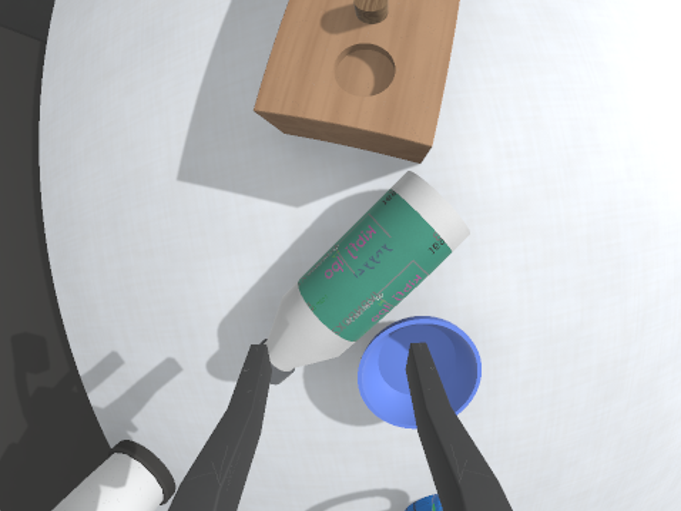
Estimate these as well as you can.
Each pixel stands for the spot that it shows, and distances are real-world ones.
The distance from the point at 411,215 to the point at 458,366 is 0.122 m.
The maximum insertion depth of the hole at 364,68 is 0.008 m.
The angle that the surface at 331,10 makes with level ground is 0°.
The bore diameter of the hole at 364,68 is 0.033 m.
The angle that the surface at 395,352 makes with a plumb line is 90°.
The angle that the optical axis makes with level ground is 79°.
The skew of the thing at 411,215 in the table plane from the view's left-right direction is 45°.
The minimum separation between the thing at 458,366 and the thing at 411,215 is 0.006 m.
